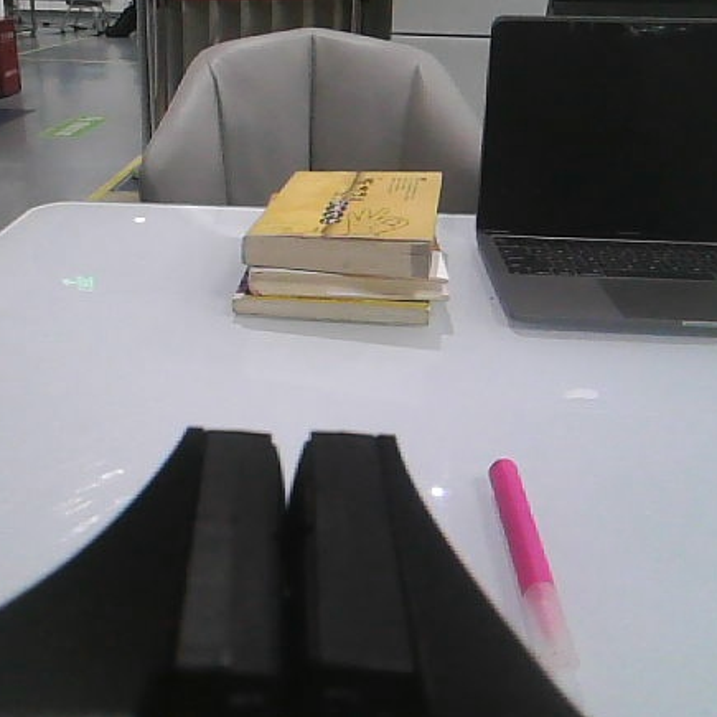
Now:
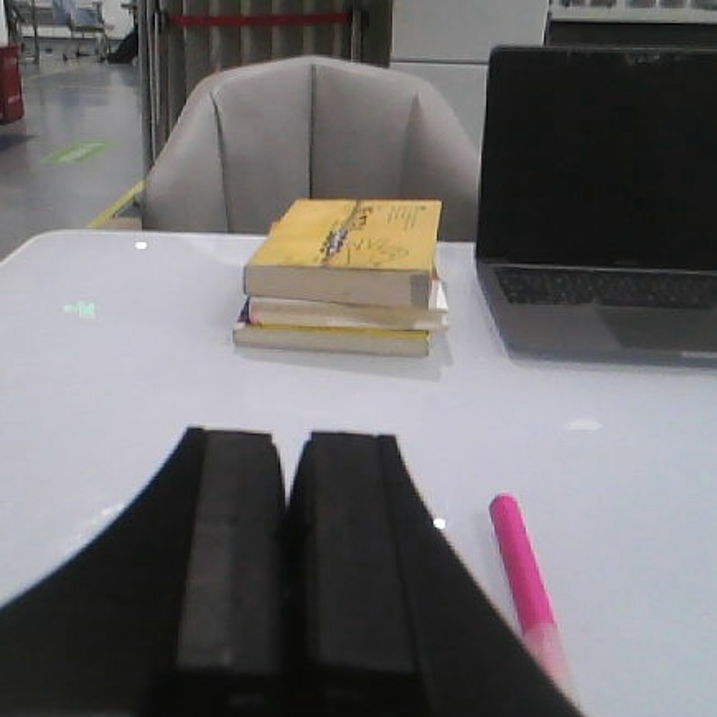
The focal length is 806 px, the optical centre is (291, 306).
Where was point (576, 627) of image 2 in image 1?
[574, 589]
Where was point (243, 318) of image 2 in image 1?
[242, 289]
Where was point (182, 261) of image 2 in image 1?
[181, 232]
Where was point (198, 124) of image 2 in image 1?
[197, 97]
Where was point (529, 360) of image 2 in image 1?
[530, 329]
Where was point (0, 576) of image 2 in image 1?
[1, 539]
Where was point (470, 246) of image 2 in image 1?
[471, 217]
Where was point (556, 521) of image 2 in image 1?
[555, 487]
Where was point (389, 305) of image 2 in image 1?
[390, 275]
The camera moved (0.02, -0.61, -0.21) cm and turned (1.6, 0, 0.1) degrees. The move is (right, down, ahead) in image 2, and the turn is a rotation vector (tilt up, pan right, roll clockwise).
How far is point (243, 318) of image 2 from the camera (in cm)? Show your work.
Same point in image 1: (242, 289)
Lens distortion: small
Corrected for the turn = (242, 289) rotated by (-1.6, 0, -0.1) degrees = (242, 312)
Parallax in y = 312 - 318 = -6 px, too small to triangulate
Depth by eye ≈ 64.2 cm
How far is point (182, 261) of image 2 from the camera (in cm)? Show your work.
Same point in image 1: (181, 232)
Lens distortion: small
Corrected for the turn = (181, 232) rotated by (-1.6, 0, -0.1) degrees = (181, 255)
Parallax in y = 255 - 261 = -6 px, too small to triangulate
Depth by eye ≈ 83.2 cm
